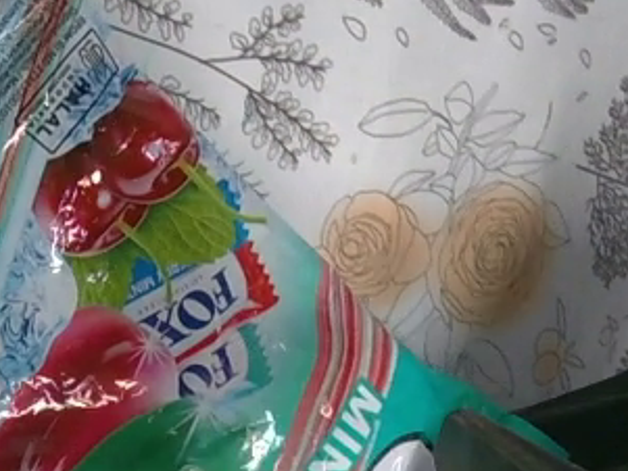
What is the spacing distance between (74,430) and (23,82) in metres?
0.062

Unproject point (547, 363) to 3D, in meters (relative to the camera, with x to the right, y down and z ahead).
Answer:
(0.067, 0.038, 0.243)

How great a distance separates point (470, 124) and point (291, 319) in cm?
7.7

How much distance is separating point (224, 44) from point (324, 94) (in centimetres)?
2.7

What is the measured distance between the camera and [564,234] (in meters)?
0.235

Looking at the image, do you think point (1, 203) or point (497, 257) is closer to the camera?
point (1, 203)

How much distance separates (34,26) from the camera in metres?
0.137

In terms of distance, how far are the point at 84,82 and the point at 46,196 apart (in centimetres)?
2.1

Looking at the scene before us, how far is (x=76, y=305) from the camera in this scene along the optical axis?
14.0 centimetres

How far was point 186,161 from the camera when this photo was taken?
0.484ft

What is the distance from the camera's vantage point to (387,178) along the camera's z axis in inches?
7.84

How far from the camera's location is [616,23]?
0.229m

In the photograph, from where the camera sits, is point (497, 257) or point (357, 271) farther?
point (497, 257)

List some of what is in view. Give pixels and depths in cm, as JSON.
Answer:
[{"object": "teal mint candy pouch", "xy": [145, 461], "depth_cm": 14.8}]

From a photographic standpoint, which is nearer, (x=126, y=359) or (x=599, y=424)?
(x=126, y=359)

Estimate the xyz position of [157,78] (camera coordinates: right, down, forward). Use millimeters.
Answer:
(-32, -31, 164)

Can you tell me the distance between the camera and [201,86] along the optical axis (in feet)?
0.556

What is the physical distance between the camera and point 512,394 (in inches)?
9.38
